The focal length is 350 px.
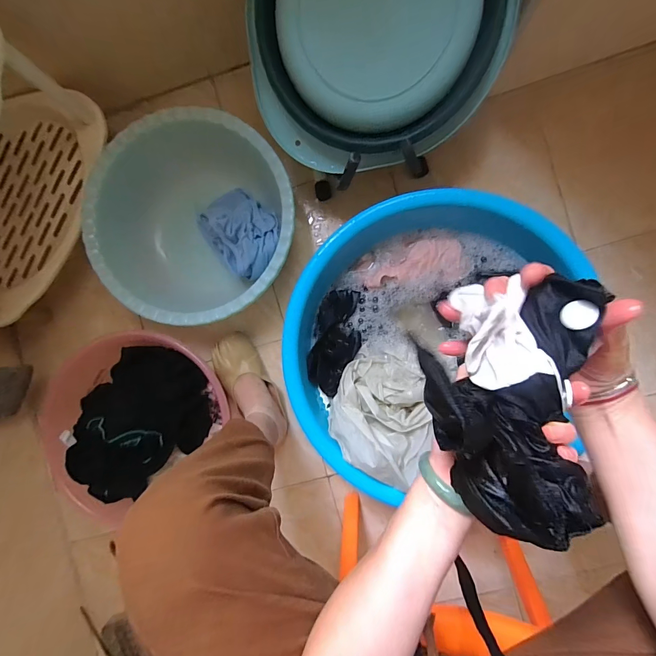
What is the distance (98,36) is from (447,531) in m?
0.889

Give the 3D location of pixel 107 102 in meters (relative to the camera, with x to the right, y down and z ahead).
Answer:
(-0.437, -0.448, 0.696)

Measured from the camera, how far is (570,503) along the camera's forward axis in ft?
0.762

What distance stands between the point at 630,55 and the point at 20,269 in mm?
1216

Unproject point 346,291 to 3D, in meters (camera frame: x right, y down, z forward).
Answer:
(0.033, -0.065, 0.634)

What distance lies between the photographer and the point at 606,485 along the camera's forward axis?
30.3 centimetres

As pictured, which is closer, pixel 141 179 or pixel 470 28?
pixel 470 28

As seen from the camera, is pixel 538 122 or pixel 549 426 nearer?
pixel 549 426

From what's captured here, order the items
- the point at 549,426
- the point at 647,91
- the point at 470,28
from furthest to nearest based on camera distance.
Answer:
the point at 647,91 → the point at 470,28 → the point at 549,426

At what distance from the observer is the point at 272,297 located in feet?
2.422

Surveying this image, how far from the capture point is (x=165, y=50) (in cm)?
66.6

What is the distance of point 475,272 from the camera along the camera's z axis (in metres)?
0.613

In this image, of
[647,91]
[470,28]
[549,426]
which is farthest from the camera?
[647,91]

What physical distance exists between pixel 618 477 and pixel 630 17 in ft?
2.384

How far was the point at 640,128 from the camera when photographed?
26.32 inches

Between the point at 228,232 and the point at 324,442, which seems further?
the point at 228,232

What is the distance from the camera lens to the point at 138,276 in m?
0.675

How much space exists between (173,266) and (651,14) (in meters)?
0.952

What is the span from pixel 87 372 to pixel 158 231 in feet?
1.036

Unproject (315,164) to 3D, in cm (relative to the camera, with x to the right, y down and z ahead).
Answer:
(-2.2, -28.1, 60.5)

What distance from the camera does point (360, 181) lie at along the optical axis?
28.39 inches

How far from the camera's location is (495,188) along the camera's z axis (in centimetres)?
69.0

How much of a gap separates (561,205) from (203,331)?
0.765 m
